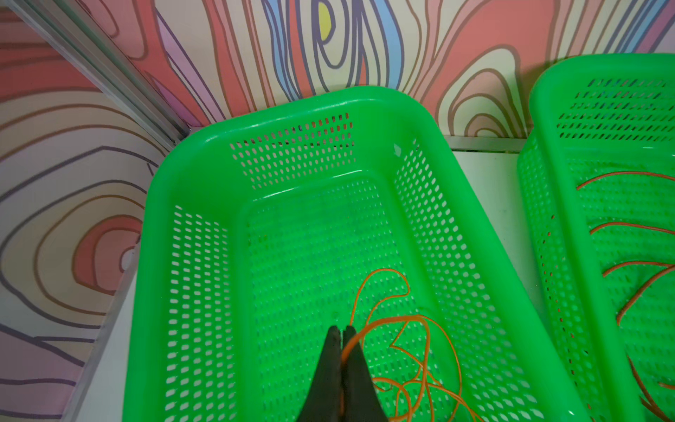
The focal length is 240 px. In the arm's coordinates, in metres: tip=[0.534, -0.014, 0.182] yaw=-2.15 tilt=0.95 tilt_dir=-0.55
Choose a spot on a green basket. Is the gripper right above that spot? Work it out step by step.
Green basket: pixel (601, 100)
Spot straight below the gripper: (346, 339)
Offset right in the picture ≈ 0.279 m
Offset up in the picture ≈ 0.211 m
Picture right, in the arm's axes = (cos(yaw), sin(yaw)) = (cos(-2.15), sin(-2.15)) = (-0.547, -0.837)
Picture up, in the arm's axes = (-sin(yaw), cos(yaw)) = (0.837, -0.547)
Move = offset right × picture right + offset up × picture up = 0.279 × (-0.547, -0.837) + 0.211 × (0.837, -0.547) = (0.024, -0.349) m
Goal = tip + move = (0.534, -0.014) + (0.024, -0.349) = (0.558, -0.363) m
Distance to move = √(0.024² + (-0.349)²) = 0.350 m
Lined up (within 0.02 m)? 0.350 ≥ 0.02, so no
